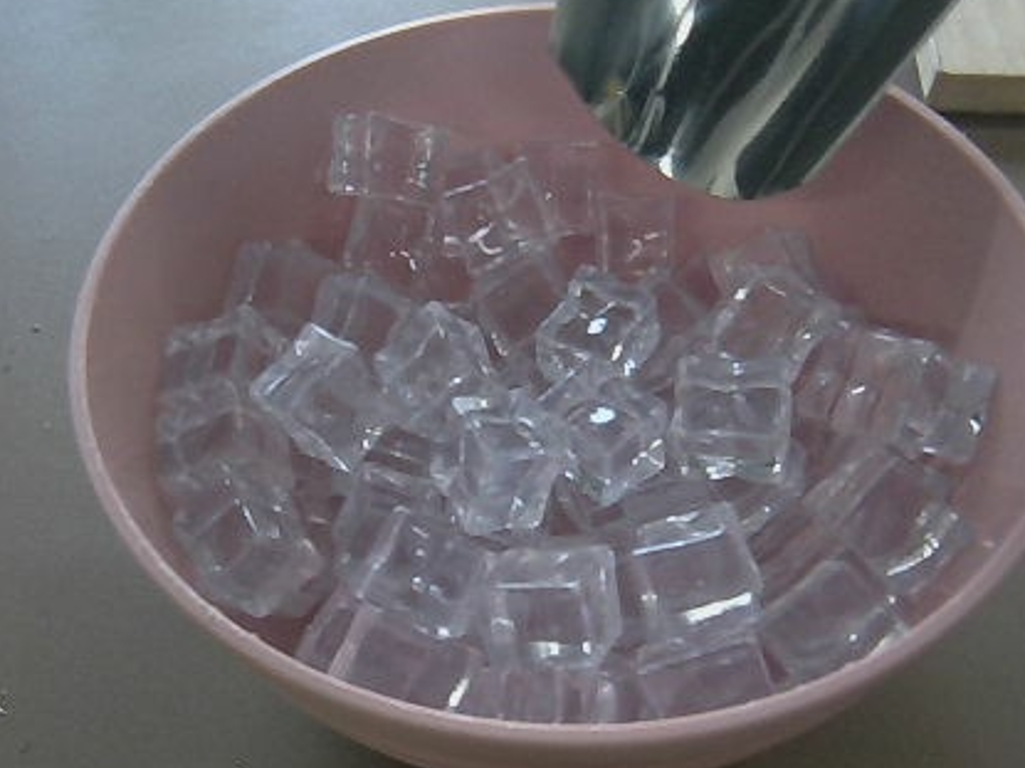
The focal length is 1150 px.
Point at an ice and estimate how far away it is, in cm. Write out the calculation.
Pixel: (552, 601)
Opposite edges: (485, 605), (618, 605)
Apparent size = 618 - 485 = 133 px
Physical size ≈ 2.6 cm
Depth = focal length * physical size / apparent size = 1150 * 2.6 / 133 = 22.5 cm
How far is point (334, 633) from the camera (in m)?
0.226
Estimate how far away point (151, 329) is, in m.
0.253
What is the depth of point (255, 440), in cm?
25.2
